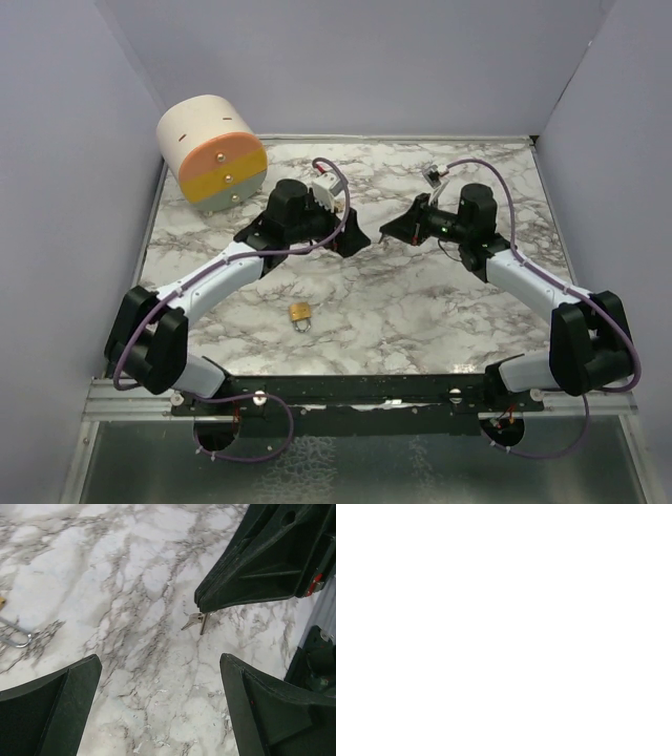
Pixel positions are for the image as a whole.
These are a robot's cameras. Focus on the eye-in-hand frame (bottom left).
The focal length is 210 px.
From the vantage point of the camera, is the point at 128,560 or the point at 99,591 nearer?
the point at 99,591

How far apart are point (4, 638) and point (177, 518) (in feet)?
1.25

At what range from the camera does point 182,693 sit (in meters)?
0.34

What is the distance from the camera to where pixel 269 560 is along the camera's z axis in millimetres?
154

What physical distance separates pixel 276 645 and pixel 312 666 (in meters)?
0.09

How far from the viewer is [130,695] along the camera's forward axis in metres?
0.31

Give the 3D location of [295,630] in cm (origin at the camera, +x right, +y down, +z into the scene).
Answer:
(30.1, -0.7, 48.8)

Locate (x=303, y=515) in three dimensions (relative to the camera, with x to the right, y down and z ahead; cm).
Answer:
(8.2, -7.2, 12.5)

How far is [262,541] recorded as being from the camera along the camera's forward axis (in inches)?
5.42

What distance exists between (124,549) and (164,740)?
1.066 feet

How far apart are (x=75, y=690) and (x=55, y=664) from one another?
7.90 inches

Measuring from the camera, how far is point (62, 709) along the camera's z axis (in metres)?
0.10

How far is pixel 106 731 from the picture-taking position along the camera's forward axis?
281 millimetres

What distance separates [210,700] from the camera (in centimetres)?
35.4

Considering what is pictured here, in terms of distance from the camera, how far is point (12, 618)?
0.895ft

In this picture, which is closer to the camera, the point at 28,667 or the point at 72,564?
the point at 28,667

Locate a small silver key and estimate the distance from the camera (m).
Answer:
(197, 621), 0.187 m
